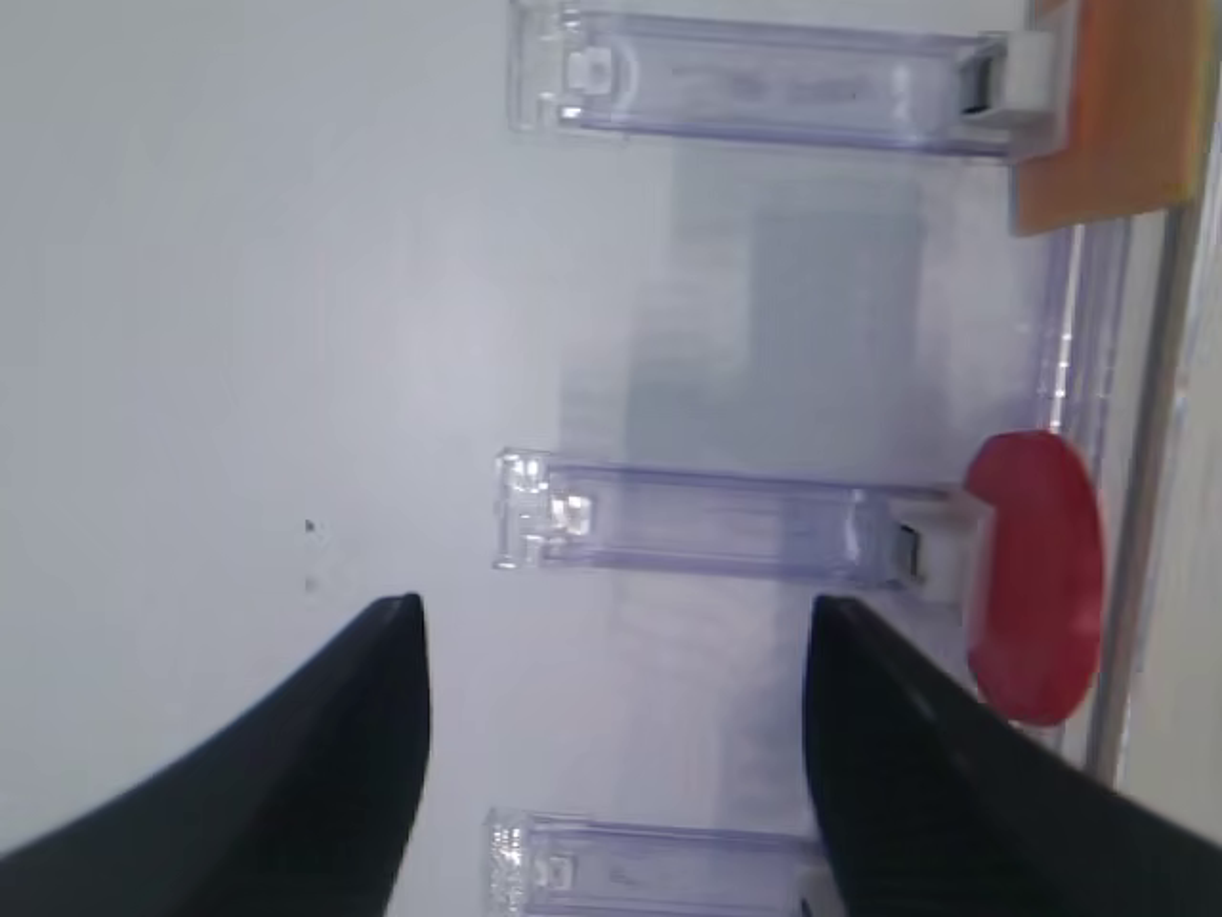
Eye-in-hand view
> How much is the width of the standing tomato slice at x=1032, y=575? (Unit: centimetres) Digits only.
3.3
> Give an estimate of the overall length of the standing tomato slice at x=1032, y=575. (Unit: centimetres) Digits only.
7.7
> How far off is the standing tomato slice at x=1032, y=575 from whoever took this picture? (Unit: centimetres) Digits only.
24.2
